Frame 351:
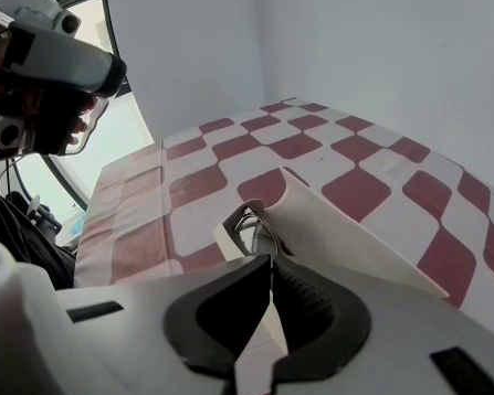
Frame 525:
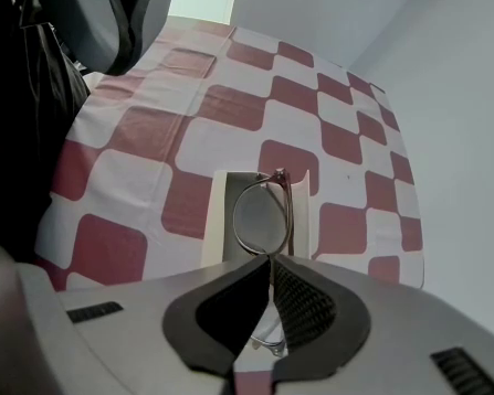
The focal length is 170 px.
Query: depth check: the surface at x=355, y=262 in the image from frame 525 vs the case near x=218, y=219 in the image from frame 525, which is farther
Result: surface at x=355, y=262 in the image from frame 525
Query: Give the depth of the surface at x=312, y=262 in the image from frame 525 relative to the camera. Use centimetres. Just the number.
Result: 9.8
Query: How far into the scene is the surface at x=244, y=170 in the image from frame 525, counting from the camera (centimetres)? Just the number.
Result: 19.0
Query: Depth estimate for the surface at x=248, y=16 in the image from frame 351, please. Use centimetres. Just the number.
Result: 85.8
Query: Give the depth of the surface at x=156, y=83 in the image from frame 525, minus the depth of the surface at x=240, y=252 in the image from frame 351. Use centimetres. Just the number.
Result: 4.5
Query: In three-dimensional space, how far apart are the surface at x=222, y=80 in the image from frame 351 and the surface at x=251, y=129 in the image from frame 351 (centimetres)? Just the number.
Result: 114.9
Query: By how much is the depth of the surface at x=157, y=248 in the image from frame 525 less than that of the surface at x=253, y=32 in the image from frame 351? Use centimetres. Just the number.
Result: 80.4
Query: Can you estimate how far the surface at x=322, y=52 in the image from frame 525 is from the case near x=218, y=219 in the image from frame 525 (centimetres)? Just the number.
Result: 155.5
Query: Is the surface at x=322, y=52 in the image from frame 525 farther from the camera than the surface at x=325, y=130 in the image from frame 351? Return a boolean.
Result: true
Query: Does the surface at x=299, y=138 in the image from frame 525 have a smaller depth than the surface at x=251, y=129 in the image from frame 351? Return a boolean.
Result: true
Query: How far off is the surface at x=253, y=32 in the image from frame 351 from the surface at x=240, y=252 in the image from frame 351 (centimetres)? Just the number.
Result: 159.6
